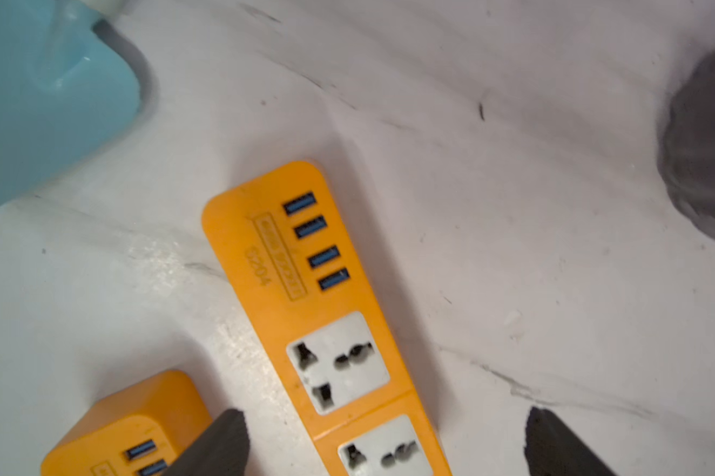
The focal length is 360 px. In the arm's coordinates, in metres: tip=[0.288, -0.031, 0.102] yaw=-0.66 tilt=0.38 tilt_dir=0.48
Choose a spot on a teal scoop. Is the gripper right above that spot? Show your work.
Teal scoop: at (5, 89)
Spot straight below the gripper: (372, 334)
Offset right in the image ≈ -0.137 m
Offset up in the image ≈ 0.094 m
Image right, in the arm's axes = (cos(yaw), sin(yaw)) = (cos(-0.66), sin(-0.66)) = (0.790, -0.613)
Image up, in the arm's axes = (-sin(yaw), cos(yaw)) = (0.613, 0.790)
Move = offset right × image right + offset up × image up = -0.137 × (0.790, -0.613) + 0.094 × (0.613, 0.790) = (-0.051, 0.158) m
New position = tip + move = (0.288, -0.031) + (-0.051, 0.158) = (0.237, 0.127) m
Distance to move = √((-0.051)² + 0.158²) = 0.166 m
Lined up (within 0.02 m)? 0.166 ≥ 0.02, so no
